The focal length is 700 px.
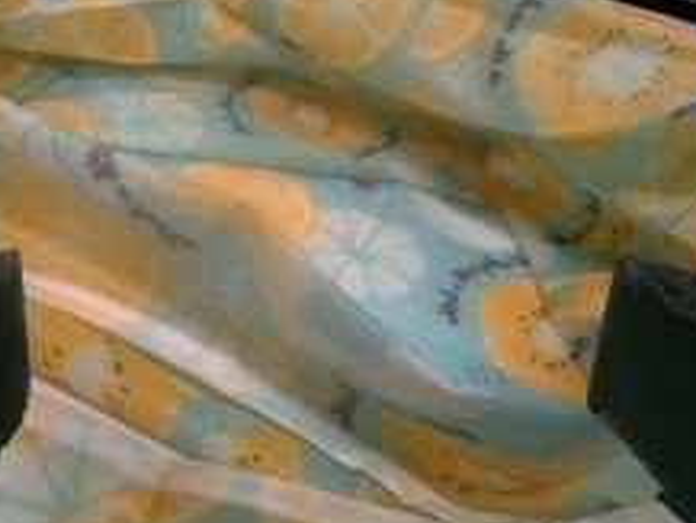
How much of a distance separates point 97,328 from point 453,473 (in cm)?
8.6

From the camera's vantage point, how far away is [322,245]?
22.5 cm

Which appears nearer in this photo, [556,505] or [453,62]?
[556,505]

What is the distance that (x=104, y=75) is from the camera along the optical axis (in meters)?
0.251

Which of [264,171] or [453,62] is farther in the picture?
[264,171]

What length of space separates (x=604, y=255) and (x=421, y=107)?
0.076 metres

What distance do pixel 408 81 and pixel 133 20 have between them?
105 mm

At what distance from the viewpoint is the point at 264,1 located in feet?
0.787

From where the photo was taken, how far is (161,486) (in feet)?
0.453

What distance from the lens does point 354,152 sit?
251 millimetres

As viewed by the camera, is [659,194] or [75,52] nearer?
[659,194]

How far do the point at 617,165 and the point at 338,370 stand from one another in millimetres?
104

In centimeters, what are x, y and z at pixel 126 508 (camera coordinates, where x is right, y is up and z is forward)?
(-4.5, -5.1, 13.8)

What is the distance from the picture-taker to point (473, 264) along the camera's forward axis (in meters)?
0.234

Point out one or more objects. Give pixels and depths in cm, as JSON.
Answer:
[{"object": "bag", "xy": [283, 165], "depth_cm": 24.6}]

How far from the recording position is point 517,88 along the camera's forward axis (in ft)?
0.684

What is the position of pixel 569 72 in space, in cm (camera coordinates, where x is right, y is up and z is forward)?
(6.0, 5.2, 20.3)

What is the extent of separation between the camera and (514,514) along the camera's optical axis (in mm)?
158
